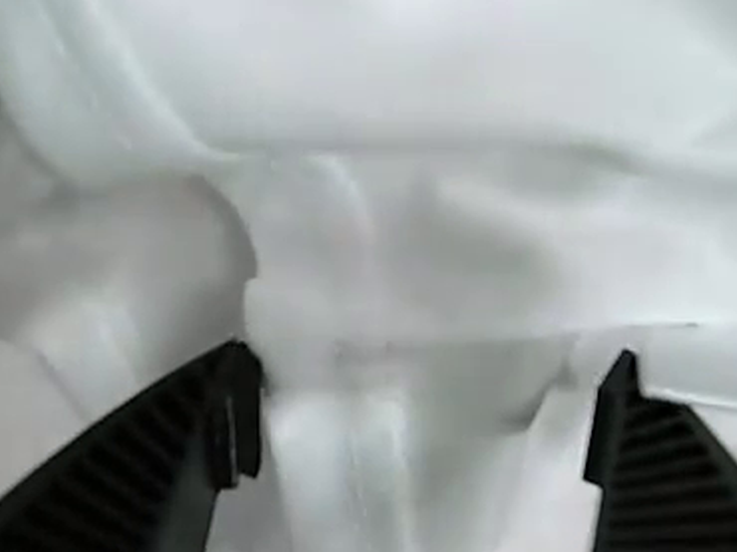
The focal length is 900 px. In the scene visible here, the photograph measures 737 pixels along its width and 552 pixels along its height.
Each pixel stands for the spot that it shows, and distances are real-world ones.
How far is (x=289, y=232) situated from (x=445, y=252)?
2.4 cm

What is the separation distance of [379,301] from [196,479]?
4.5 cm

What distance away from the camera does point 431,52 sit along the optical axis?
4.95 inches

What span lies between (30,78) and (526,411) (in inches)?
3.74

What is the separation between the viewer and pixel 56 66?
0.117m

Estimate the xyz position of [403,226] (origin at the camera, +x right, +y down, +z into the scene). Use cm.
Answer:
(0.5, -0.8, 13.8)

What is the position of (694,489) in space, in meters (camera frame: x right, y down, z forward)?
(0.033, 0.022, 0.099)

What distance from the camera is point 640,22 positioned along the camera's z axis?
0.424ft

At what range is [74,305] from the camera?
13.8 centimetres

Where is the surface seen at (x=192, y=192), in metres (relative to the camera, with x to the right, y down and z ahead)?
(-0.026, -0.012, 0.132)

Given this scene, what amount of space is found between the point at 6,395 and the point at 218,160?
2.36 inches

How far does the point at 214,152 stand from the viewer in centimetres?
12.8

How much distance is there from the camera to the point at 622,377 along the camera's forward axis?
121 mm

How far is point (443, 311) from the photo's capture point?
0.145 m

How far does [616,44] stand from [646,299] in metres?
0.041

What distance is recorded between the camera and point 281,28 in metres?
0.120

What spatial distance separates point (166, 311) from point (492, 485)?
6.4 centimetres

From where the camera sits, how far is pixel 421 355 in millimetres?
148
